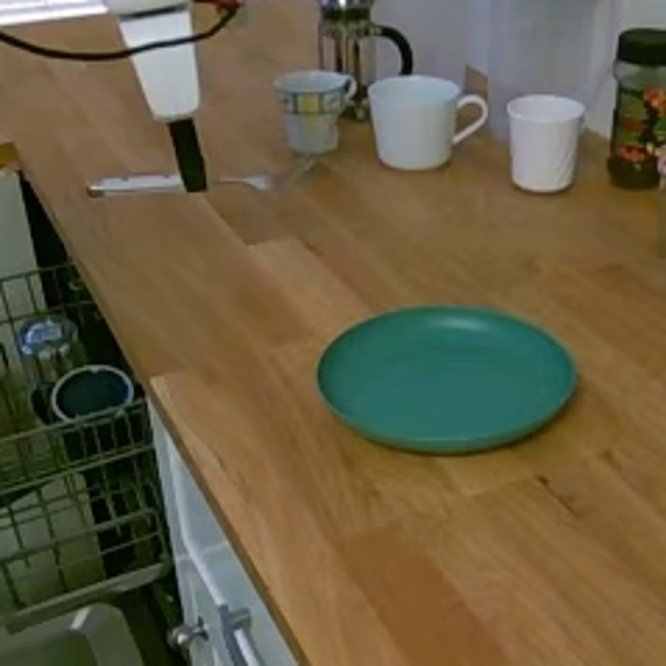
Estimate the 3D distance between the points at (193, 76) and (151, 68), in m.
0.030
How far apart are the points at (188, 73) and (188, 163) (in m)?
0.138
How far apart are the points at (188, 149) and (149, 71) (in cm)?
13.0
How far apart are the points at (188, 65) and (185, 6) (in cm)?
4.2
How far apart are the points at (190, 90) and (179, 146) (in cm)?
11.5
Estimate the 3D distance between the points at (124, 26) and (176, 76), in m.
0.049
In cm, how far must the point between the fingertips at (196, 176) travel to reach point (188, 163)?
2.4
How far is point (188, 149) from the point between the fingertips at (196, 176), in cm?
3.7
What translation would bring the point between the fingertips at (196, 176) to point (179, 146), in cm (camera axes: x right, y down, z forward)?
-0.6, -1.8, -3.7
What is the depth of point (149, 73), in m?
0.789
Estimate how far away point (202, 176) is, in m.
0.938
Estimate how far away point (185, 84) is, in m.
0.799
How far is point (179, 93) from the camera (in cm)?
80.1
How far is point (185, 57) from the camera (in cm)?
78.9
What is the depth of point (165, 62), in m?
0.788
